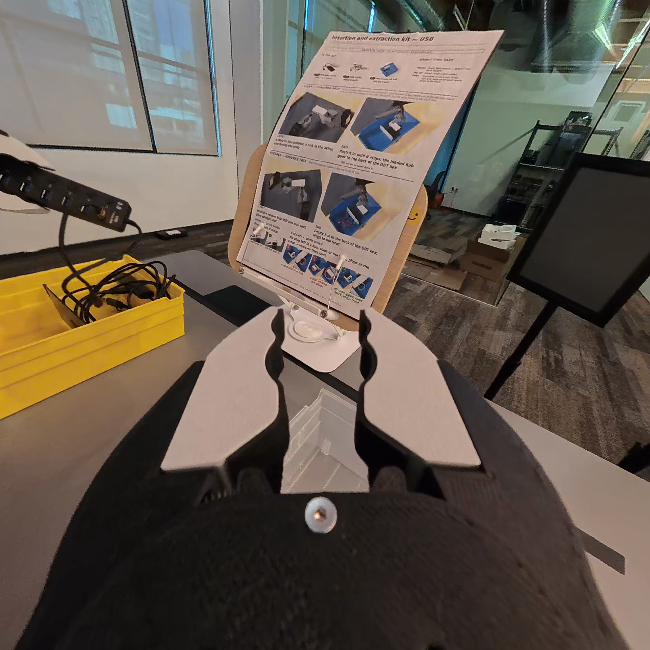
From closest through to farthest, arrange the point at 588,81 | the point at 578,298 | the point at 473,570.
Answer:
the point at 473,570, the point at 578,298, the point at 588,81

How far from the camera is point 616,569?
31.6 cm

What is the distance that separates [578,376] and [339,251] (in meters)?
2.181

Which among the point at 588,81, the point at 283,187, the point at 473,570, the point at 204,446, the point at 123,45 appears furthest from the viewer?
the point at 588,81

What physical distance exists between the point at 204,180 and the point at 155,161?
0.527m

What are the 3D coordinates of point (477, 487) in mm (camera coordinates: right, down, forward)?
(33, 35, 58)

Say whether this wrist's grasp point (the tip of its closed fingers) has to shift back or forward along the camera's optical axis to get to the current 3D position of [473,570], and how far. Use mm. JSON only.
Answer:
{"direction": "back", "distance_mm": 102}

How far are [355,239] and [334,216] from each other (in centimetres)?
5.1

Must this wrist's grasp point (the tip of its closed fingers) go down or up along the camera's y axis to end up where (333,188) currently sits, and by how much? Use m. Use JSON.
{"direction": "up", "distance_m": 0.201}

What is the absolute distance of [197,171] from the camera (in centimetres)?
295.9

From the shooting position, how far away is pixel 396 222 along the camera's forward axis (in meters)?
0.374

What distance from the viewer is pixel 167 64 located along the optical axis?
2.441 meters

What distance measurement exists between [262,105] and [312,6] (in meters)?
1.794

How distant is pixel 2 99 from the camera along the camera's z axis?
1808 millimetres

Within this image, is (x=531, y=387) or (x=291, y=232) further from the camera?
(x=531, y=387)

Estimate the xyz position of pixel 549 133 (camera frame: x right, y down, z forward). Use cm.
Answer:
(399.8, -340.9, 484.7)

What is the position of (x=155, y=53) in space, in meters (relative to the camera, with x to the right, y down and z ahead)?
(-1.460, -2.338, 2.350)

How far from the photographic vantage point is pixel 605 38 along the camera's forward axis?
3.898 metres

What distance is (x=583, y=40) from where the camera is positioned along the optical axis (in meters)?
4.076

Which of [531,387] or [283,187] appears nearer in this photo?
[283,187]

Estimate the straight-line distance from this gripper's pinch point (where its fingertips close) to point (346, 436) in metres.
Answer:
0.257

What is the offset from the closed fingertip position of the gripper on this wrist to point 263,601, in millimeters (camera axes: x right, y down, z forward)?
(-8, 48, -105)

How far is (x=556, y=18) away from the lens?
12.694 ft

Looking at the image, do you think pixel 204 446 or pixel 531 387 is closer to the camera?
pixel 204 446

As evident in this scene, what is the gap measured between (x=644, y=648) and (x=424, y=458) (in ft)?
1.477

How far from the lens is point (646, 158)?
2.335m

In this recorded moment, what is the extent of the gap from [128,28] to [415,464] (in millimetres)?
3533
